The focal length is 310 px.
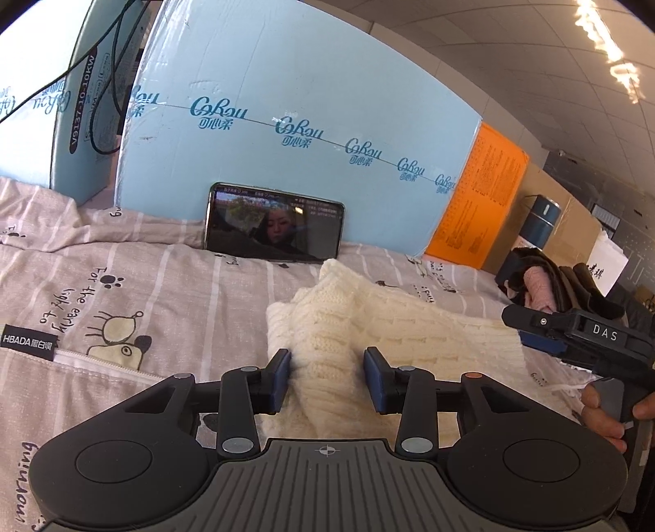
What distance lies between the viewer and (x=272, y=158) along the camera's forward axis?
0.947 ft

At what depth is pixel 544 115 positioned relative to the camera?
3.234 m

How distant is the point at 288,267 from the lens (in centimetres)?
28.6

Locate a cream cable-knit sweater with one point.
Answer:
[368, 323]

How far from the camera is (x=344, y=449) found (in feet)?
0.194

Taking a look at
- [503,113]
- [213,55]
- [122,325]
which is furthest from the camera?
[503,113]

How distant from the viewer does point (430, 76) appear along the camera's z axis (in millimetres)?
313

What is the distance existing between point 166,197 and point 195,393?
237 mm

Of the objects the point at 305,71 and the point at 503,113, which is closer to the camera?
the point at 305,71

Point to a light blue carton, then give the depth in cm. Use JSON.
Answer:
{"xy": [307, 102], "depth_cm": 27.0}

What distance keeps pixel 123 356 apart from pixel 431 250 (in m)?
0.544

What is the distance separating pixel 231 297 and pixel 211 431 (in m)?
0.122

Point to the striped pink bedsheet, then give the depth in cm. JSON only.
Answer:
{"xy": [122, 286], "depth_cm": 18.8}

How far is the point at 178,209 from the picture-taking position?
269mm

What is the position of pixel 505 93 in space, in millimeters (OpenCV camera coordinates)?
(2648, -2819, 3356)

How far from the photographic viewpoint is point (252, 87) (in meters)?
0.237

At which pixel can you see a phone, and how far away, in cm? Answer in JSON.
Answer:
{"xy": [274, 223], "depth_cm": 31.1}

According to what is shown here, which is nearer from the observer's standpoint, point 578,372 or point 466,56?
point 578,372

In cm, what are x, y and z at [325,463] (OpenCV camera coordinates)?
(-0.1, 3.7, 5.5)

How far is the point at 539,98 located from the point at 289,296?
458.6 centimetres

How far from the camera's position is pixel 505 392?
0.079 meters
